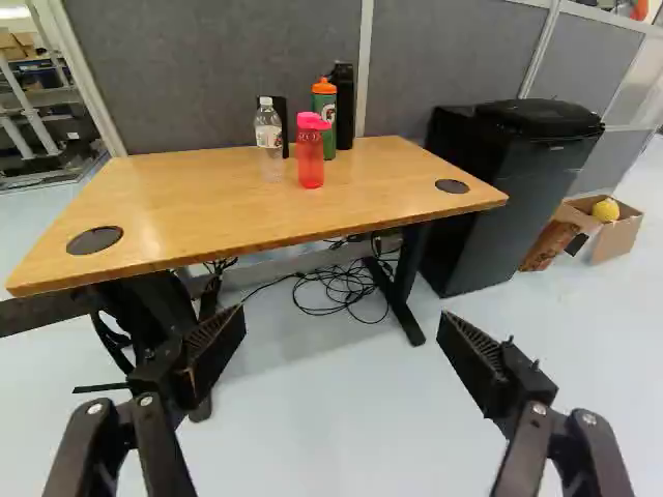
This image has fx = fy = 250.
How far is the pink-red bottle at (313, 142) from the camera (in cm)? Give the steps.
Physical size ≈ 17.5 cm
Opposite edges: (313, 112), (313, 187)
Size in pixels = 187 - 112 = 75 px
Depth = focal length * physical size / size in pixels = 250 * 17.5 / 75 = 58.3 cm
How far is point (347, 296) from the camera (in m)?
1.249
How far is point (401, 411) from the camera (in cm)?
85.1
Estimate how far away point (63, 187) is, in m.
2.091
